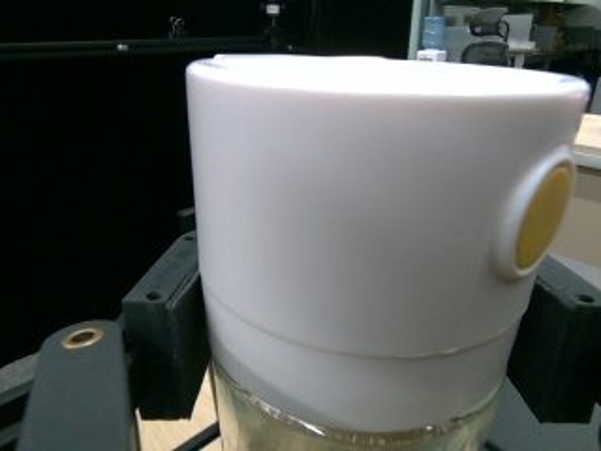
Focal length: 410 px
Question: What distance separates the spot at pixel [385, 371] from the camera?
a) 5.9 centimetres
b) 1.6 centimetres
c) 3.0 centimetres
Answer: a)

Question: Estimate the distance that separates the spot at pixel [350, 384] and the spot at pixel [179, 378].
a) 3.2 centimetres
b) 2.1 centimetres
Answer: a)

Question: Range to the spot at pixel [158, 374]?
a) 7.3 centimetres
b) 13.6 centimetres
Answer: a)

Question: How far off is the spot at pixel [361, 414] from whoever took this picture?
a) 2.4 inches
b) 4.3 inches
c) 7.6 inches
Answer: a)

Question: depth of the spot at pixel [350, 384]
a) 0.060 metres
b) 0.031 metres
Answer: a)

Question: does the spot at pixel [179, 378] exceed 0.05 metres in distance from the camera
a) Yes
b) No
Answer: a)

